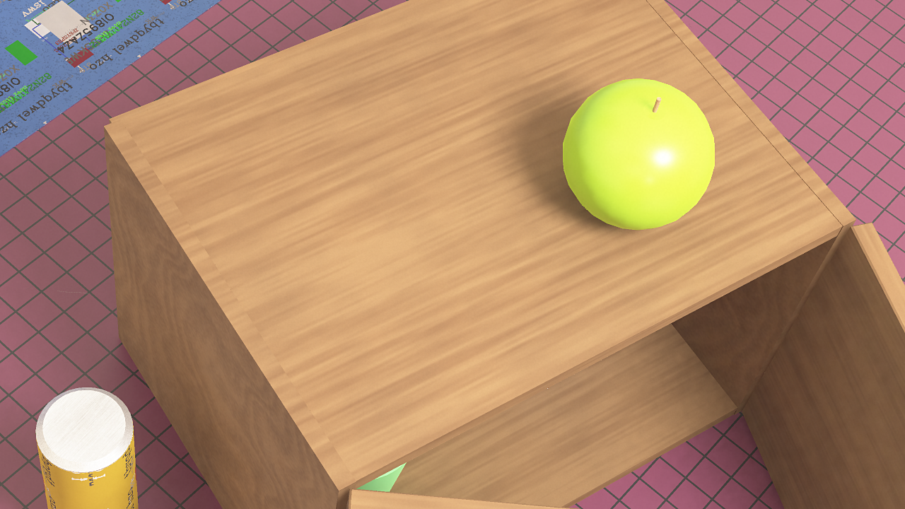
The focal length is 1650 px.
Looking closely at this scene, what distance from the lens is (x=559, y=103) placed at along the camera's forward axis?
3.163 ft

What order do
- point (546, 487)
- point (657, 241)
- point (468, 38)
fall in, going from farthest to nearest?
point (546, 487)
point (468, 38)
point (657, 241)

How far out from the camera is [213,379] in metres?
0.930

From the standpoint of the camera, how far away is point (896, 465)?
942 millimetres

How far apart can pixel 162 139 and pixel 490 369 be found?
0.225 m

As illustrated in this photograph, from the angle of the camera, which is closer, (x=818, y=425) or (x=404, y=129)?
(x=404, y=129)

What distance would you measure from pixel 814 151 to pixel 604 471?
1.119 feet

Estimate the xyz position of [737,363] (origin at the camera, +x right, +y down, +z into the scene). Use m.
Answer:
(0.190, 0.072, 1.099)

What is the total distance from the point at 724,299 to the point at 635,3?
20.6 cm

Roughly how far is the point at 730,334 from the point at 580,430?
0.118 meters

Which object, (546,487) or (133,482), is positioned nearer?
(133,482)

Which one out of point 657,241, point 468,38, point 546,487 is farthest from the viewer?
point 546,487

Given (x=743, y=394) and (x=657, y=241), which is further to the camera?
(x=743, y=394)

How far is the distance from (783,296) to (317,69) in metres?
0.320

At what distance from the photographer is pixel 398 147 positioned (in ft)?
3.054

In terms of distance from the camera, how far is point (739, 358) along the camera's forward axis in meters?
1.094

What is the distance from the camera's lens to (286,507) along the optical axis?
35.70 inches

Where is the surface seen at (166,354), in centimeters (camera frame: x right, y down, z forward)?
(-17.4, 6.1, 100.4)

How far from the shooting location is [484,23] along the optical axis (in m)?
0.991

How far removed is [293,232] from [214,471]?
8.11 inches

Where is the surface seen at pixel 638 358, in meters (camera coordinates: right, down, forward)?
(0.127, 0.072, 1.134)

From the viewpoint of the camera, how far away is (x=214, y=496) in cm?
104.7

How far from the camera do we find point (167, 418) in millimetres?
1073
